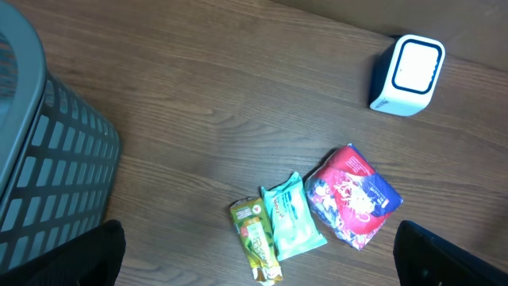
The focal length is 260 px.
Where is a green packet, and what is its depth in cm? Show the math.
Position in the image: (249, 214)
Edge pixels: (243, 246), (273, 236)
Span in pixels = √((273 - 243)² + (246 - 236)²) = 32 px
True span ≈ 4.9 cm
Distance = focal length × true span / span in pixels = 260 × 4.9 / 32 = 39.8 cm
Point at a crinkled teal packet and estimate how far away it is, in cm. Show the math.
Position in the image: (298, 237)
Edge pixels: (276, 187), (302, 252)
Span in pixels = √((302 - 276)² + (252 - 187)²) = 70 px
True span ≈ 11.6 cm
Distance = focal length × true span / span in pixels = 260 × 11.6 / 70 = 43.1 cm
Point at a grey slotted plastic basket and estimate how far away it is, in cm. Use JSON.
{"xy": [60, 148], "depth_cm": 25.3}
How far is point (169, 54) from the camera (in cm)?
49.0
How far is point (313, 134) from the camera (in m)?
0.488
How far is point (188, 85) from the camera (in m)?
0.484
